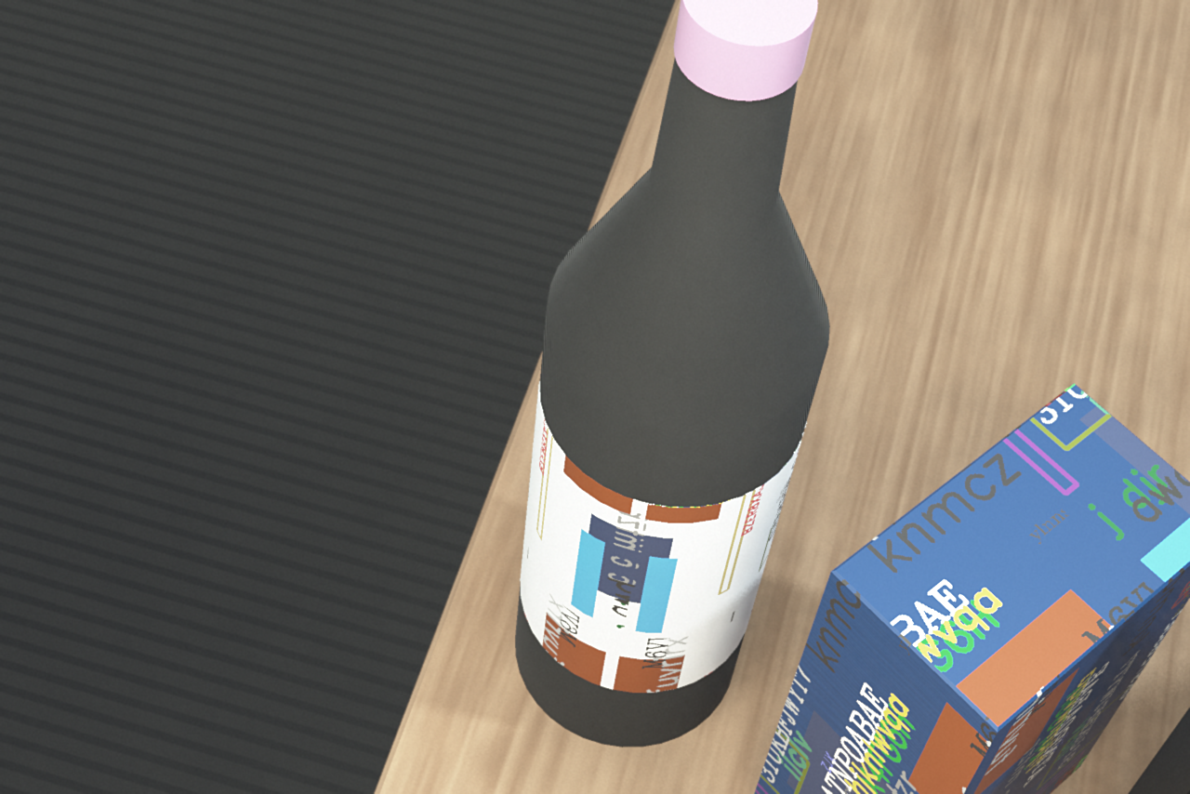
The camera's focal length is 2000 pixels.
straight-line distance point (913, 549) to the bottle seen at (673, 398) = 80 mm
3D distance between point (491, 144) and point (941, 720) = 1327 mm
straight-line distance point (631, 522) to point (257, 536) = 1033 mm
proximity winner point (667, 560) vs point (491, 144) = point (667, 560)
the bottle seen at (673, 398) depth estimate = 507 mm
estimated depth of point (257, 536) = 1545 mm
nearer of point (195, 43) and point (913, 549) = point (913, 549)
